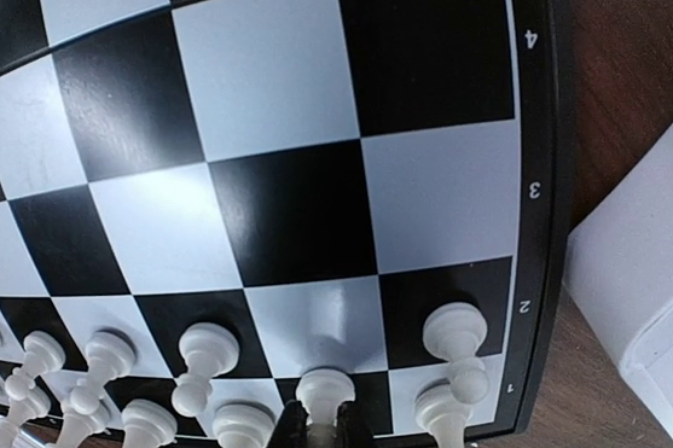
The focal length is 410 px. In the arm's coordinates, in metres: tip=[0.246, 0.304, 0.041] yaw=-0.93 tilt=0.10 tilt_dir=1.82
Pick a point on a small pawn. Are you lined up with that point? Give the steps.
Small pawn: pixel (208, 348)
Going straight down, the gripper lands at: (321, 420)
Offset right in the picture ≈ -0.028 m
Offset up in the picture ≈ 0.017 m
Picture right, in the arm's axes = (cos(yaw), sin(yaw)) = (cos(-0.93), sin(-0.93)) = (0.598, -0.802)
Picture up, in the arm's axes = (-sin(yaw), cos(yaw)) = (0.802, 0.598)
Move = offset right × picture right + offset up × picture up = -0.028 × (0.598, -0.802) + 0.017 × (0.802, 0.598) = (-0.003, 0.033) m
Goal = tip + move = (0.246, 0.304) + (-0.003, 0.033) = (0.243, 0.337) m
Distance to move = √((-0.003)² + 0.033²) = 0.033 m
Lined up (within 0.02 m)? 0.033 ≥ 0.02, so no
